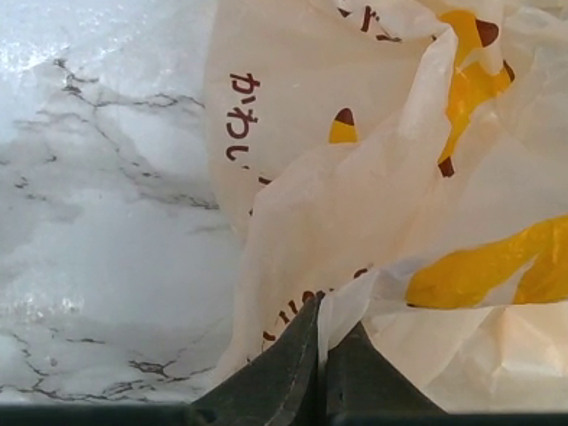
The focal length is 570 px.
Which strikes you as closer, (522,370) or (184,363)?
(184,363)

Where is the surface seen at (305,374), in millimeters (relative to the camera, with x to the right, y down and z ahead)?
(4, 27, 93)

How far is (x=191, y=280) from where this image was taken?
9.34 inches

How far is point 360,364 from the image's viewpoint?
0.317ft

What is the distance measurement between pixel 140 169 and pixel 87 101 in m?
0.031

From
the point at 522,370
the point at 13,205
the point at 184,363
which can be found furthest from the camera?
the point at 522,370

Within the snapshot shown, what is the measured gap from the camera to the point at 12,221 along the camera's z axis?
0.726 ft

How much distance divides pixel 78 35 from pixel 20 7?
0.78 inches

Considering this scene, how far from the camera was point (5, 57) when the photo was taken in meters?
0.214

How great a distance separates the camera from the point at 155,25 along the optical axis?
22.2 cm

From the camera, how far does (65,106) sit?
220 mm

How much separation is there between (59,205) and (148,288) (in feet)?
0.149

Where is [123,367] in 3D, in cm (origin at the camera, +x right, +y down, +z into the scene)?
(-6.5, 6.3, 23.6)

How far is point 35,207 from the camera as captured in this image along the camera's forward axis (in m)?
0.222

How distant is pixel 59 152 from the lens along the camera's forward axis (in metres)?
0.222

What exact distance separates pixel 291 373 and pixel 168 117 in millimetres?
154

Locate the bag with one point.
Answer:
(538, 106)

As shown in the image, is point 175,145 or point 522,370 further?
point 522,370
